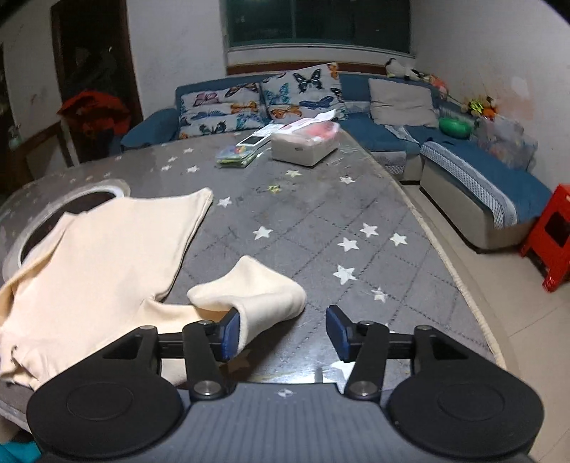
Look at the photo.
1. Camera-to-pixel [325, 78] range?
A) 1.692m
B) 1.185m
A
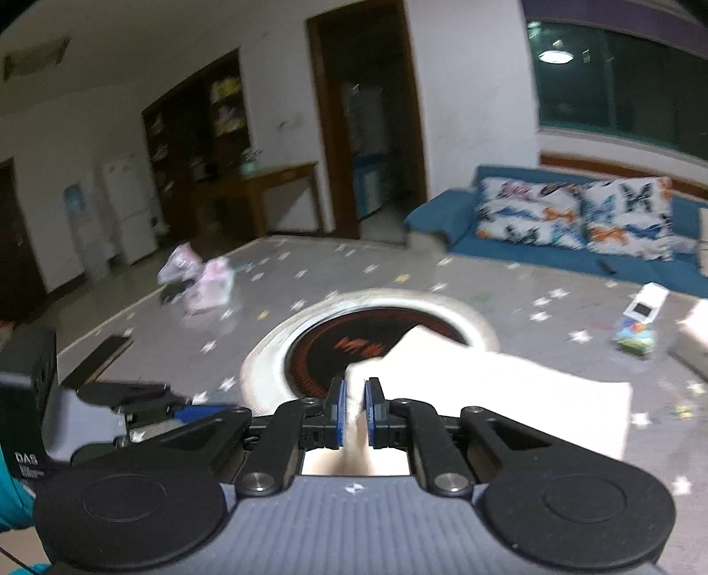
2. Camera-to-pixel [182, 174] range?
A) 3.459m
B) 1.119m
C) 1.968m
A
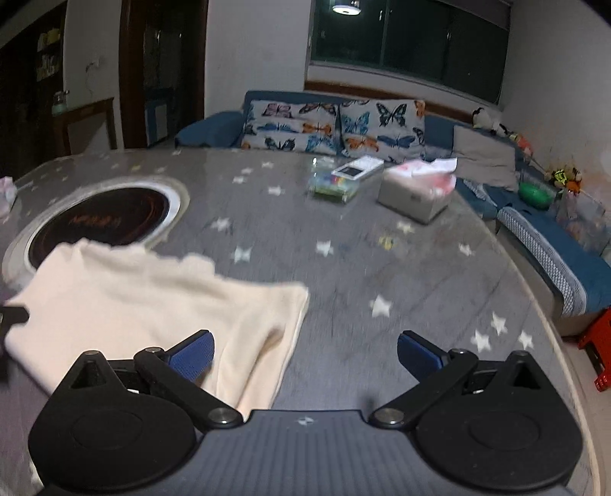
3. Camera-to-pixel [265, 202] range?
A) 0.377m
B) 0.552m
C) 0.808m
A
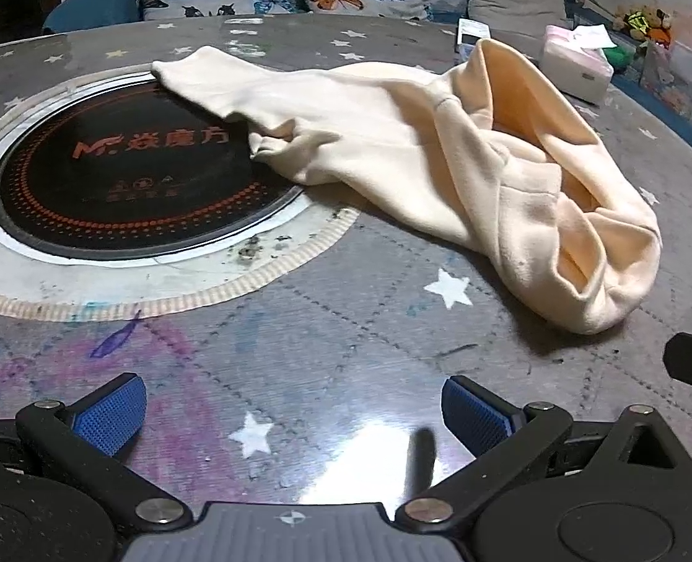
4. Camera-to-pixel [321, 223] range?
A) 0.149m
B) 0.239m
B
